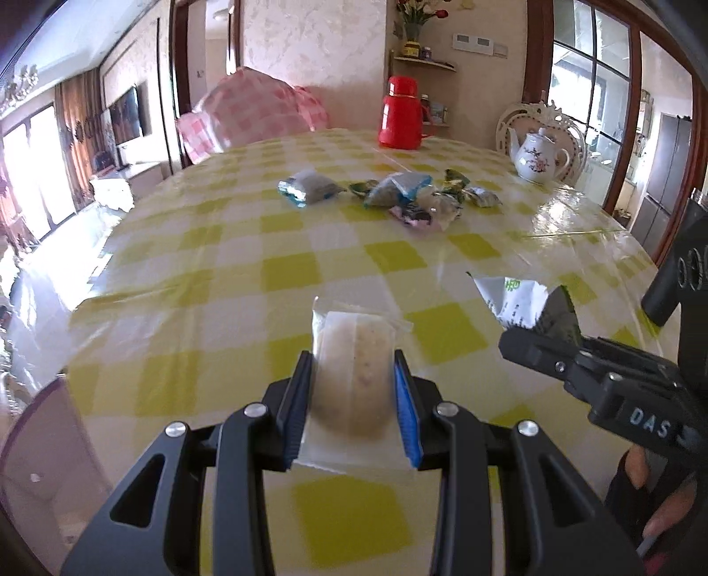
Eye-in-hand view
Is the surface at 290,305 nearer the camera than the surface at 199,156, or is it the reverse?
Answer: The closer one is the surface at 290,305.
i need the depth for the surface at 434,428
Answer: The camera is 7.3 centimeters from the surface at 434,428.
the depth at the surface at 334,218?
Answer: Maybe 35.9 centimeters.
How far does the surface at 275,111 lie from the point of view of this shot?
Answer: Depth: 109.0 centimeters.
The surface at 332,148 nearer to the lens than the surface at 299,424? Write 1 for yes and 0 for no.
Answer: 0
